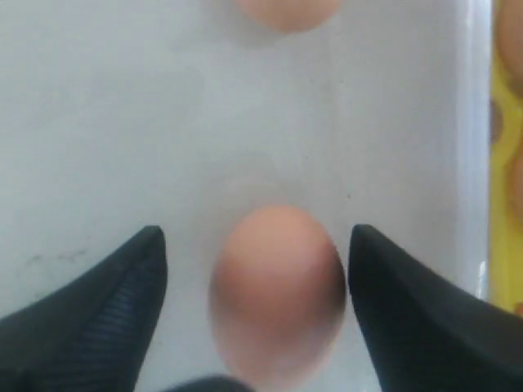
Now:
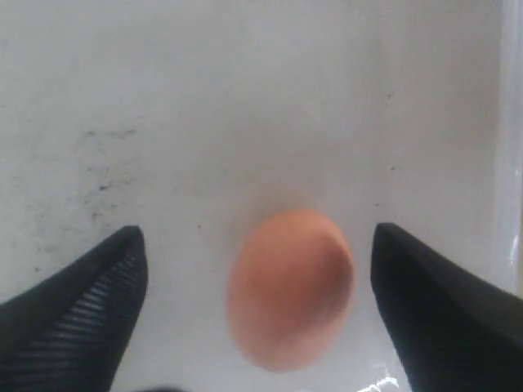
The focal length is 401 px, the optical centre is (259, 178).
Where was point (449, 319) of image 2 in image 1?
on the gripper
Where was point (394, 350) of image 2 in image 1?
on the gripper
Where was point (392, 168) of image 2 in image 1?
hidden
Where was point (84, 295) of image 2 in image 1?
on the gripper
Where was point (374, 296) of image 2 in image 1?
on the gripper
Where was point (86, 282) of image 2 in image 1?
on the gripper
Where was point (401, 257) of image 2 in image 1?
on the gripper
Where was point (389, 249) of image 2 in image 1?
on the gripper
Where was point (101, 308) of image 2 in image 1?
on the gripper
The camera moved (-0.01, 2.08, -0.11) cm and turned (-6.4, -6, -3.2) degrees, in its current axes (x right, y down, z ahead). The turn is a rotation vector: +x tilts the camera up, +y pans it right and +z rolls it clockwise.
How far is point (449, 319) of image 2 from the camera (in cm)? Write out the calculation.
In image 1: it moves with the camera, so can't triangulate
Depth ≈ 7.3 cm
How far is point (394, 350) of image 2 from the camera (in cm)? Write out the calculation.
In image 1: it moves with the camera, so can't triangulate
Depth ≈ 9.6 cm
